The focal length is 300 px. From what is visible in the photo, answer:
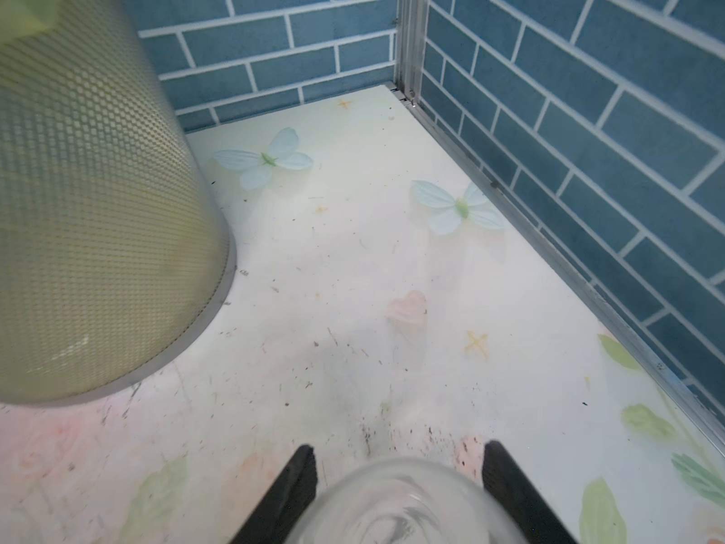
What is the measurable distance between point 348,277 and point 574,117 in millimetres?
277

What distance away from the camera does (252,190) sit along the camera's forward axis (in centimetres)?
37.3

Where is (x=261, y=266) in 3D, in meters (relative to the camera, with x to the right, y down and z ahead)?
(-0.098, -0.004, 0.315)

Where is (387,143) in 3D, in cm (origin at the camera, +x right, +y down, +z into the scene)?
(3.6, -16.1, 41.7)

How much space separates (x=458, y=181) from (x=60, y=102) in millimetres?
344

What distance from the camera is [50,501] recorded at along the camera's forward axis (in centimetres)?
21.9

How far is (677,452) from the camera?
0.213m

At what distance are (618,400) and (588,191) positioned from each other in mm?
198

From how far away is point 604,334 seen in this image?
0.865ft

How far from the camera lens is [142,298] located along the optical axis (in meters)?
0.214

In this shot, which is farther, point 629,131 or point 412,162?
point 412,162

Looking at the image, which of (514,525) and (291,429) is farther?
(291,429)

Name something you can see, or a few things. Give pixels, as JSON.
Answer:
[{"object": "clear round jar", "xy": [404, 508]}]

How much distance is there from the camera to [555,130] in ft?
1.056

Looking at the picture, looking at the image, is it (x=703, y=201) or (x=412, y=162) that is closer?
(x=703, y=201)

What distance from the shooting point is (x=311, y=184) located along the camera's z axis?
0.377 meters

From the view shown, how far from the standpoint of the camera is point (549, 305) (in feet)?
0.924

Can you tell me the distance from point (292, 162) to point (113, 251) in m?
0.249
